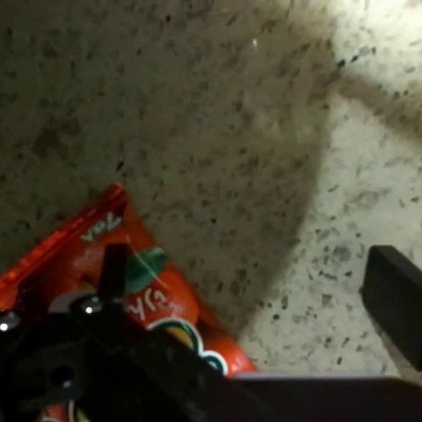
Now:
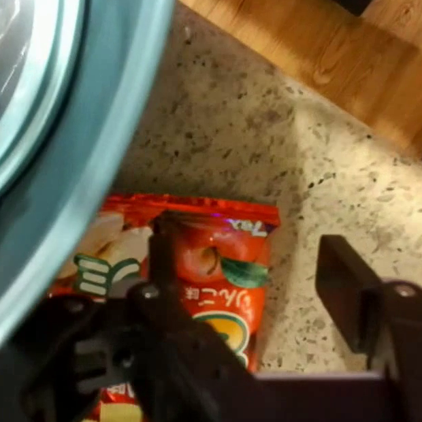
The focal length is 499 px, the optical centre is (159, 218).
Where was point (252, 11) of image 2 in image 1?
hidden
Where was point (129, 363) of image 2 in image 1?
on the gripper
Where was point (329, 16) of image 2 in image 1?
hidden
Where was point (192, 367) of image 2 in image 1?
on the gripper
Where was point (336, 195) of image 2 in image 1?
[375, 79]
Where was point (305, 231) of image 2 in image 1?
[330, 125]
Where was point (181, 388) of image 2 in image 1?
on the gripper
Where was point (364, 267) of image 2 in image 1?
on the gripper
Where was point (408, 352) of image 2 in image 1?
on the gripper
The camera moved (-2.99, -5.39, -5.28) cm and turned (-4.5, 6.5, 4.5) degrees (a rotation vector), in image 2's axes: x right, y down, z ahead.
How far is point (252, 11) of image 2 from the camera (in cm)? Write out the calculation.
Same point in image 1: hidden, so can't triangulate
Depth ≈ 103.8 cm
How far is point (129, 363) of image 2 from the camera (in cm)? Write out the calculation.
Same point in image 1: it moves with the camera, so can't triangulate
Depth ≈ 11.9 cm
